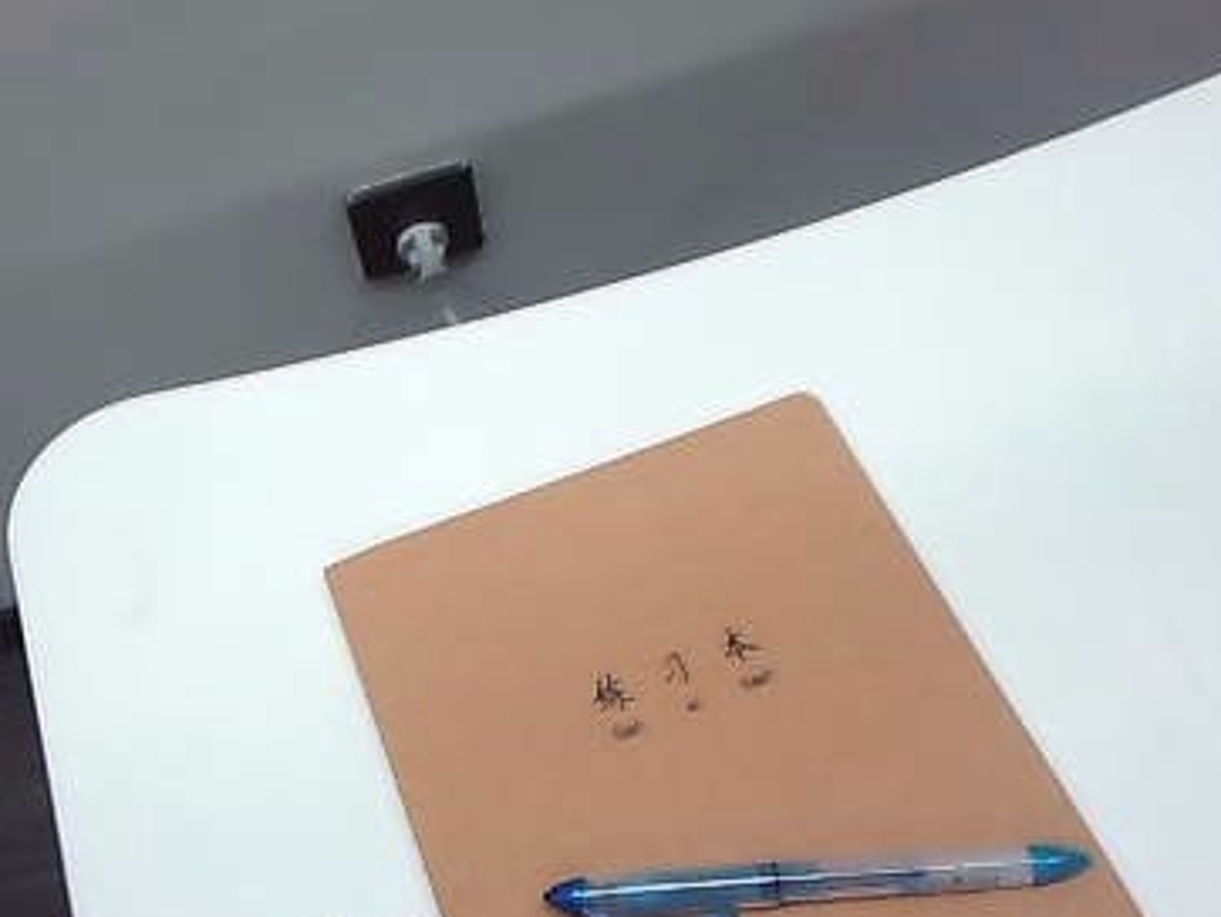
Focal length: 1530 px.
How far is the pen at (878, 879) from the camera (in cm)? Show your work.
True span: about 15.2 cm
Edges: (558, 907), (1090, 862)
Span in the image = sqrt((1090 - 558)^2 + (907 - 862)^2) = 534 px
Depth = focal length * true span / span in the image = 1530 * 15.2 / 534 = 43.6 cm
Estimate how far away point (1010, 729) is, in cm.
46.2
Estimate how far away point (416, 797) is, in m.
0.470
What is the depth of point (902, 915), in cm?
43.3
